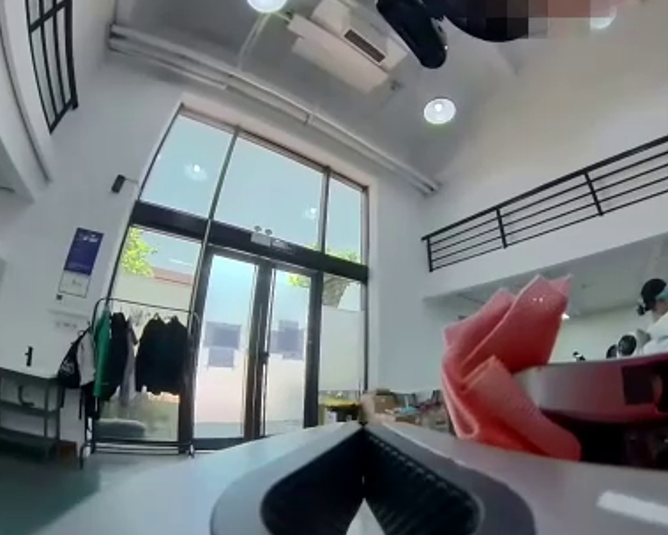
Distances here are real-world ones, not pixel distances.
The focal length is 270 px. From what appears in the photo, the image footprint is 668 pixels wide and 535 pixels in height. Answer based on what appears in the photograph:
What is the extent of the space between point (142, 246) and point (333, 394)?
3.101m

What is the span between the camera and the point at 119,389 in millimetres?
2095

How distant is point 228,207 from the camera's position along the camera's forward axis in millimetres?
3443

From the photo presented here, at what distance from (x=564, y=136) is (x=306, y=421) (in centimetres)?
587.1

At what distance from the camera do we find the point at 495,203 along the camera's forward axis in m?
4.110

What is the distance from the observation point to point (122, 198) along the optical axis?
2452 mm

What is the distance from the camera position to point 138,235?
8.871 ft

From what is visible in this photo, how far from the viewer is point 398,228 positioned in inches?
190.24

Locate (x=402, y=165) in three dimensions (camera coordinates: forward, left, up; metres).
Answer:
(4.875, -1.273, 1.988)

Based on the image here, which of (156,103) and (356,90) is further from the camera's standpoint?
(356,90)

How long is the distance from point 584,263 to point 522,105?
3.101 metres

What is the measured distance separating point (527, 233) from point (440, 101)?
8.759 feet

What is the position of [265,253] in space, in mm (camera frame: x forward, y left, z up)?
(3574, 917, 196)

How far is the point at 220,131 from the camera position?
361.4 cm

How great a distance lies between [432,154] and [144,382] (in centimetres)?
633.6

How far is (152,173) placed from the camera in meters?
2.918

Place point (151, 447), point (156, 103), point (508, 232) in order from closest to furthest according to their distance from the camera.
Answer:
point (151, 447) < point (156, 103) < point (508, 232)

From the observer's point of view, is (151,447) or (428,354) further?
(428,354)

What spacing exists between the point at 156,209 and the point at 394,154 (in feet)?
14.028

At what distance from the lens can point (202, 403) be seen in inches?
105.24

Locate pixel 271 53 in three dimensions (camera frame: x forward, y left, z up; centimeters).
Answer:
(373.8, 107.0, 348.6)

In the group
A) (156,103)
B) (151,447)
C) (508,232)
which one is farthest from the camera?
(508,232)
